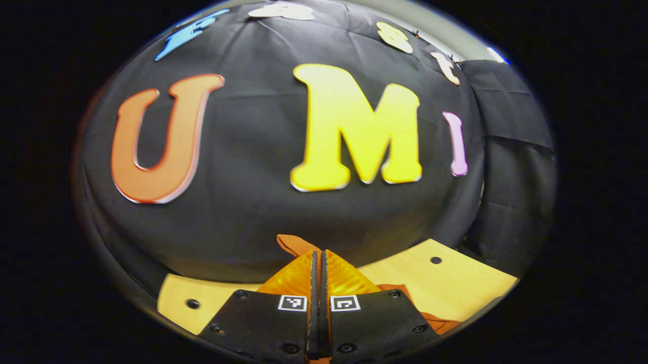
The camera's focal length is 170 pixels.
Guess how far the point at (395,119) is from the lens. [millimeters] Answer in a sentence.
I'd estimate 317 millimeters.

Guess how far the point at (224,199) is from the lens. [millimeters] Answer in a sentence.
I'd estimate 229 millimeters.

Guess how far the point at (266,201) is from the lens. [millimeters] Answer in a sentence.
I'd estimate 253 millimeters.

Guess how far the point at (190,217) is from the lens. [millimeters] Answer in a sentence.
I'd estimate 208 millimeters.

